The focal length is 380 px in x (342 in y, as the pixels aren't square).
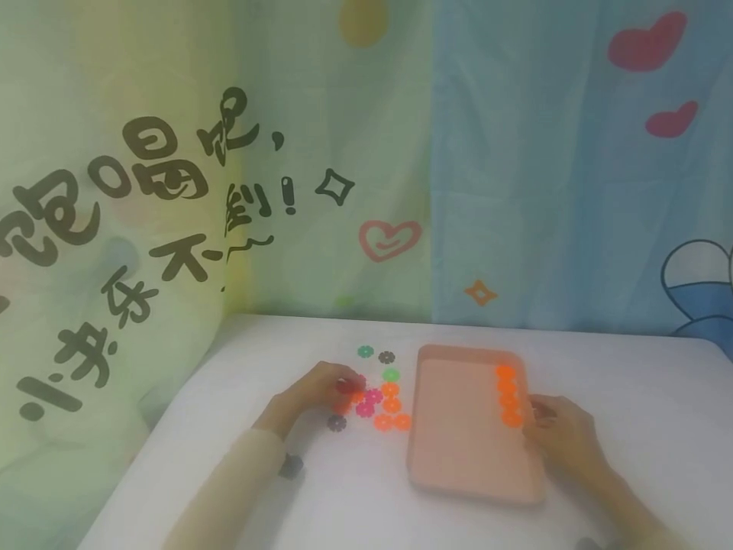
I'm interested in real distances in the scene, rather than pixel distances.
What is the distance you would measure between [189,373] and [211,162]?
1.440ft

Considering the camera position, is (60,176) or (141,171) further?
(141,171)

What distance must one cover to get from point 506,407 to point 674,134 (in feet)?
1.643

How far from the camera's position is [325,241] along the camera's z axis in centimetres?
74.0

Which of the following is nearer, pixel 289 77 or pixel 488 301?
pixel 289 77

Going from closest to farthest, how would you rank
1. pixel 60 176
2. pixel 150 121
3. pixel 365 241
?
1. pixel 60 176
2. pixel 150 121
3. pixel 365 241

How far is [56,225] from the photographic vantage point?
44.4 cm

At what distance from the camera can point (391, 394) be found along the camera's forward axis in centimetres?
66.5

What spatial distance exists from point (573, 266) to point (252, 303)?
0.644 meters

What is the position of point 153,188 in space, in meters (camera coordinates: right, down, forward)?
(-0.311, -0.141, 0.542)

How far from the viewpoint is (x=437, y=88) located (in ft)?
1.682

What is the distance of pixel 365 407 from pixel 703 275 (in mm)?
640

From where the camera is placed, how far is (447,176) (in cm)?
58.8

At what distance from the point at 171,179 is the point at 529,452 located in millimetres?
691

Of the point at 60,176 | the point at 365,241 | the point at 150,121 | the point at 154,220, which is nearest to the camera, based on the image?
the point at 60,176

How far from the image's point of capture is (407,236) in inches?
28.22

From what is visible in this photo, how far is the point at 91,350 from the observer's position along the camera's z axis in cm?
49.8

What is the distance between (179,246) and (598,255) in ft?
2.281

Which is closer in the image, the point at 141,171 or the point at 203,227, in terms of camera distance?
the point at 141,171

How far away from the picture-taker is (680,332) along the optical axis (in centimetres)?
74.1

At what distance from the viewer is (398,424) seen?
61.9 cm

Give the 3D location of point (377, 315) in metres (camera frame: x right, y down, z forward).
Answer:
(0.026, 0.101, 0.859)

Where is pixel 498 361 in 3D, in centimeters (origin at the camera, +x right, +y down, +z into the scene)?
(24.2, 17.7, 69.7)
